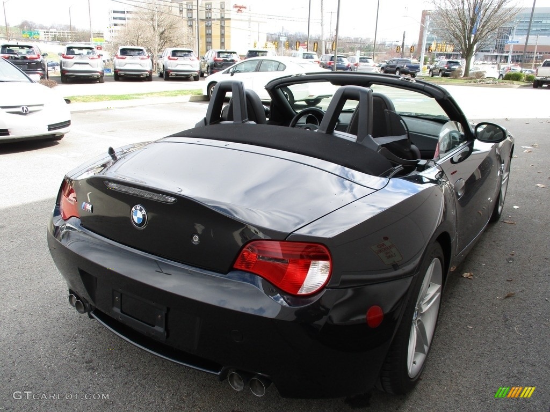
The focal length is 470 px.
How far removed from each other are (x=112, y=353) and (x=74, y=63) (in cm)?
2160

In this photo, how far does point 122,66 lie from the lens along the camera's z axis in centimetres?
2352

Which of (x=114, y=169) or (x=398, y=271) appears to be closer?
(x=398, y=271)

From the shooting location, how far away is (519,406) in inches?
85.6

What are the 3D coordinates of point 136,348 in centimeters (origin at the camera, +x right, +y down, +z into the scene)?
(-75, 78, 254)

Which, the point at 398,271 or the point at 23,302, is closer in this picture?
the point at 398,271

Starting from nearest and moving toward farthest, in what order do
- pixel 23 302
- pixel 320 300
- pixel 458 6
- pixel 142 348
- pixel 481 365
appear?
pixel 320 300 < pixel 142 348 < pixel 481 365 < pixel 23 302 < pixel 458 6

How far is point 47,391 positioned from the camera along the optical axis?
7.18ft

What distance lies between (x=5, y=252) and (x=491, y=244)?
4.09 metres

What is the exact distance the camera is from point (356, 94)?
2508 millimetres

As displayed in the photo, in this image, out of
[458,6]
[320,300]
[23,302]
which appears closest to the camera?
[320,300]

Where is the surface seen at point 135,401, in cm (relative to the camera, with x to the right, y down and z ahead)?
(-64, 89, 214)

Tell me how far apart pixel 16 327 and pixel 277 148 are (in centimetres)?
181

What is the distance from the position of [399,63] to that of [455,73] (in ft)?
22.8

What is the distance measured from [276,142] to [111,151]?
100 centimetres

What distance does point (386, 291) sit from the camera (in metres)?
1.82

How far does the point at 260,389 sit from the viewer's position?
5.91 ft

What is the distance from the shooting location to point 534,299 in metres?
3.22

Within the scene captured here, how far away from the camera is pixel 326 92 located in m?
7.94

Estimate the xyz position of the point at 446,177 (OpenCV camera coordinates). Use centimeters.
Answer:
(97, -16, 264)

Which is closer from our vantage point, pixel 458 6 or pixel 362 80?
pixel 362 80

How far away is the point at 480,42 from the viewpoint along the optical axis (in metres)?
39.4

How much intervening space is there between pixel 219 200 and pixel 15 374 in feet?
4.62
